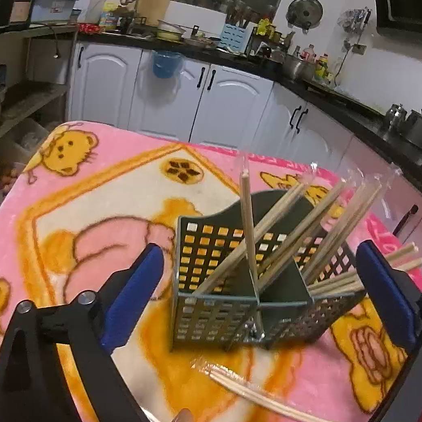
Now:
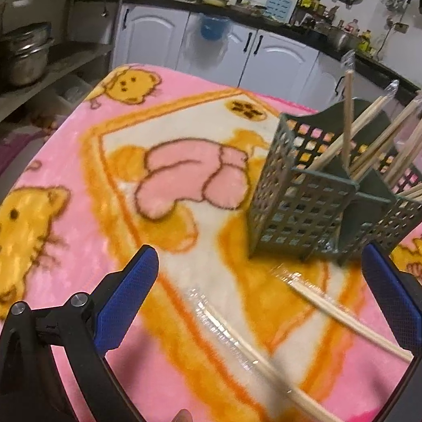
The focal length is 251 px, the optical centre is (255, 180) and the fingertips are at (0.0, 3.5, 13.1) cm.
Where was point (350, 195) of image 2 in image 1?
[254, 307]
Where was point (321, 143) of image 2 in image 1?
[231, 240]
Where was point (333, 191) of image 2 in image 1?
[233, 305]
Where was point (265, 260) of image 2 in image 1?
[186, 353]
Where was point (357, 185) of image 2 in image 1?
[262, 295]
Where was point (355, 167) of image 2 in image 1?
[274, 259]
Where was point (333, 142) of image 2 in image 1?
[242, 240]
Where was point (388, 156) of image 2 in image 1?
[316, 238]
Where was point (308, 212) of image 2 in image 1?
[214, 320]
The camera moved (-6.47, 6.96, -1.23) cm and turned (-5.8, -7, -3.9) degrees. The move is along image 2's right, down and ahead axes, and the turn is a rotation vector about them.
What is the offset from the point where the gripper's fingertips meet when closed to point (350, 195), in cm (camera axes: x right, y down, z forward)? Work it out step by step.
In image 1: (254, 307)
Lens distortion: too large to triangulate
Depth by eye ≈ 19.9 cm
Right of the camera ≈ 7.9 cm
Down from the camera ≈ 1.3 cm
Offset = (right, down, depth) - fingertips = (7.9, 1.3, 19.9) - (0.0, 3.5, 13.1) = (7.9, -2.2, 6.8) cm
Between the fingers? no
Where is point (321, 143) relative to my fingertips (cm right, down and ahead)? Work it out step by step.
In image 1: (231, 240)
Lens distortion: small
Corrected for the turn = (231, 240) rotated by (5.8, 7, 3.9) degrees = (259, 213)
Parallax in y = 213 - 143 = 70 px
Pixels from centre = 213 - 180 = 33 px
Depth = (focal length × move down - pixels from centre × move ahead) / parallax = (251 × 6.96 - 33 × (-1.23)) / 70 = (1746.96 - (-40.59)) / 70 = 1787.55 / 70 = 25.5 cm
Right of the camera ≈ 6.9 cm
Down from the camera ≈ -3.9 cm
Offset = (right, down, depth) - fingertips = (6.9, -3.9, 25.5) - (0.0, 3.5, 13.1) = (6.9, -7.4, 12.4) cm
Between the fingers? no
